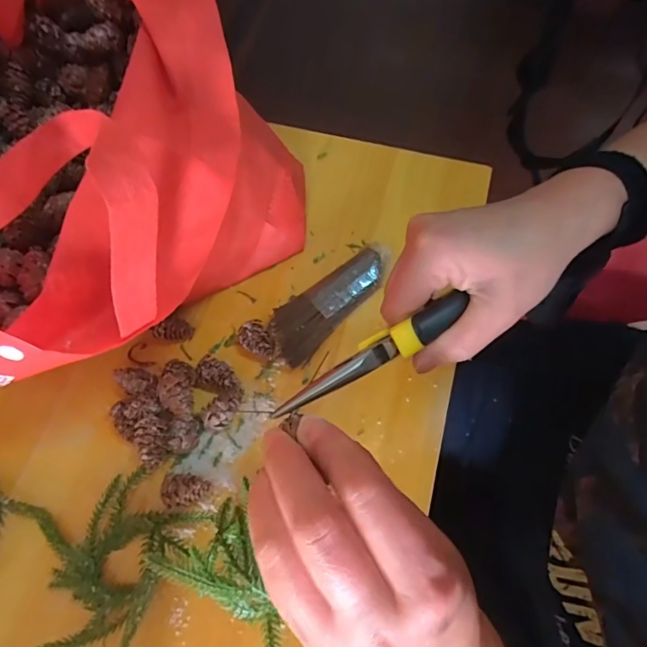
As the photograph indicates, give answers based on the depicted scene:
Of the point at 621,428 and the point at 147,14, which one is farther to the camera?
the point at 147,14

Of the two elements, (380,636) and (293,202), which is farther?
(293,202)

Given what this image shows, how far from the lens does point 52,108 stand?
371 millimetres

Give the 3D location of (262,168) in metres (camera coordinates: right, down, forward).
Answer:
(-0.050, -0.126, 0.369)

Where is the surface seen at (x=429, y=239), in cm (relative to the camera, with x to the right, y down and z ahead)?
(5.1, -4.1, 22.0)

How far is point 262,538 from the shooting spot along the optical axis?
156 mm

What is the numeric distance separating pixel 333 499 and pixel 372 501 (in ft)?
0.040

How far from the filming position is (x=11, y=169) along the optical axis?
24.0 centimetres

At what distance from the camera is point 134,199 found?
19.8 cm

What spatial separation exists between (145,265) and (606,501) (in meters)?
0.250

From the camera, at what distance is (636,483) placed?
200mm

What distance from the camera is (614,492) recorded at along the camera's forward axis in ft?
0.694

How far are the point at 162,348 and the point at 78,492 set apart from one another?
0.398ft

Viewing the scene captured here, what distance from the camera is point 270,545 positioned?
15.4cm

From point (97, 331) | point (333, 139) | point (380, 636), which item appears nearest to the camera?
point (380, 636)

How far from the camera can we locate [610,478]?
217 millimetres

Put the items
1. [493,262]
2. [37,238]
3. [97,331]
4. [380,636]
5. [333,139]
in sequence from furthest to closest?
1. [333,139]
2. [37,238]
3. [97,331]
4. [493,262]
5. [380,636]

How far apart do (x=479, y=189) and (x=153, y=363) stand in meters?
0.348

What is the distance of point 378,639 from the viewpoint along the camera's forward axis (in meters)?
0.144

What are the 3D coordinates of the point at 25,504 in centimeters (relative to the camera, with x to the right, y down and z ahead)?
(-21.7, 13.2, 34.3)

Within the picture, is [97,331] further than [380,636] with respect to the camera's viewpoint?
Yes

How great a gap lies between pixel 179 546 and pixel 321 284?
21.3 centimetres

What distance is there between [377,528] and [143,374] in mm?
264
